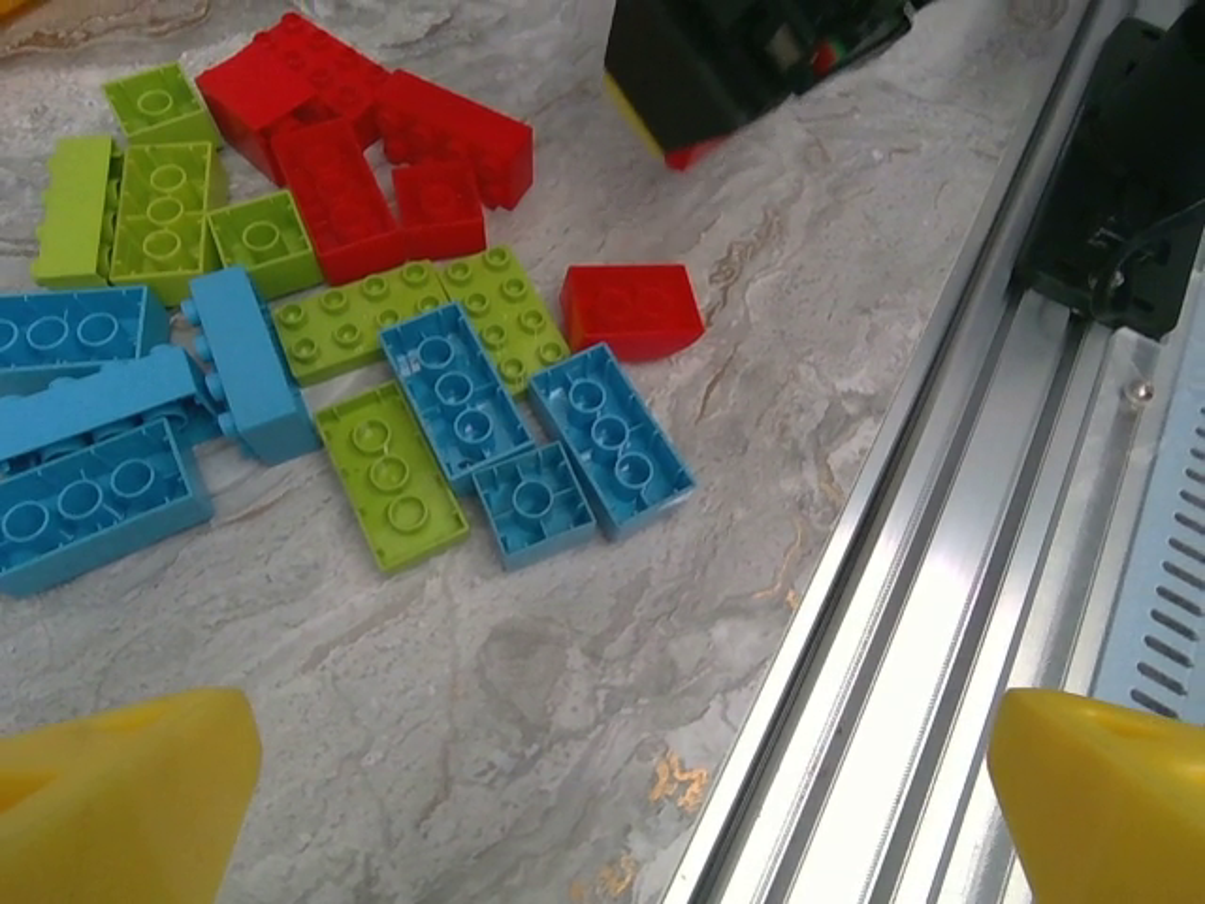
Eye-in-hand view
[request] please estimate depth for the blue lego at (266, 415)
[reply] 238mm.
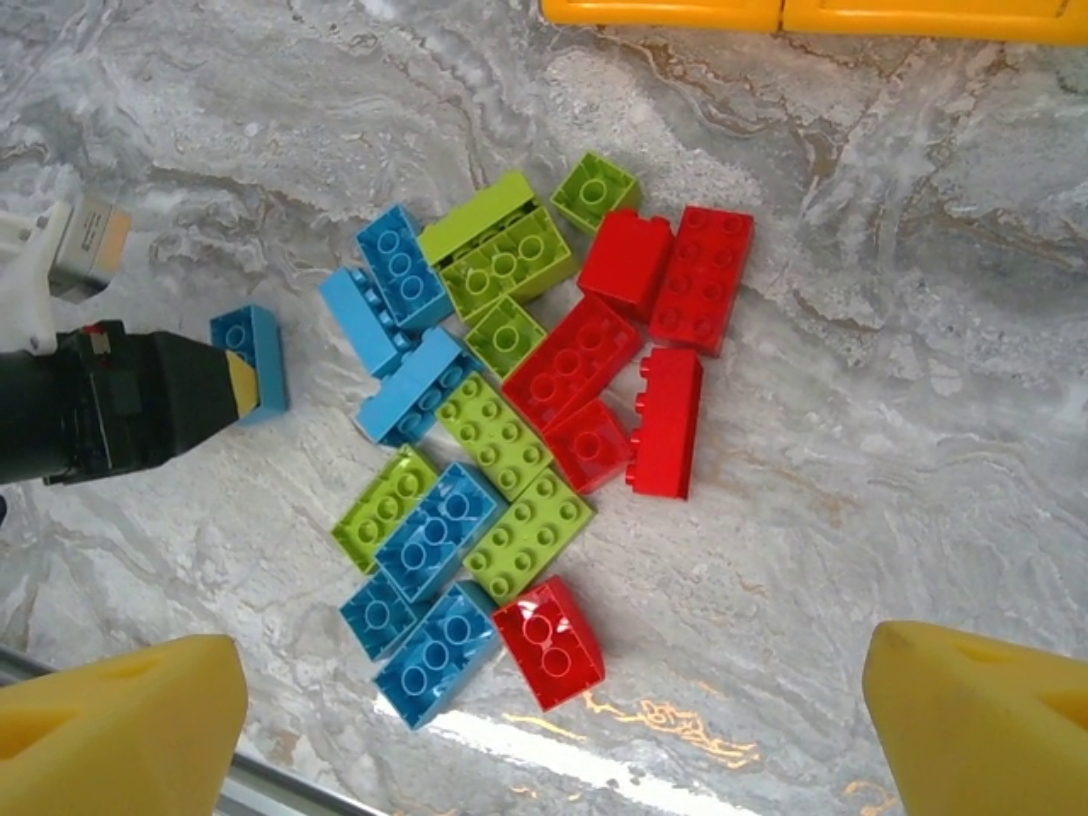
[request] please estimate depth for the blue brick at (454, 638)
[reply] 305mm.
